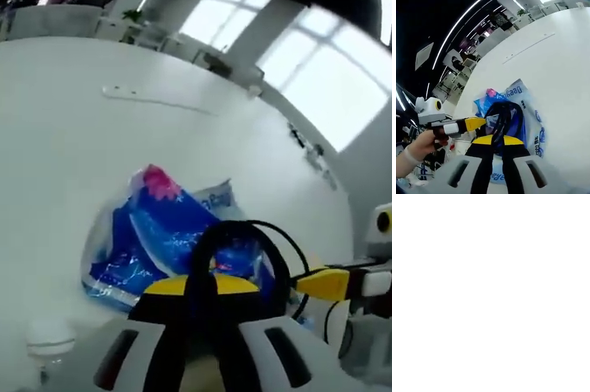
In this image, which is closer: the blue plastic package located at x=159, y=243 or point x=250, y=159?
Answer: Should be the blue plastic package located at x=159, y=243.
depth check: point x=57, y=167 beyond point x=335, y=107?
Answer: No
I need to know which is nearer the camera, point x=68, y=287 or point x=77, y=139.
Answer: Point x=68, y=287, by the look of it.
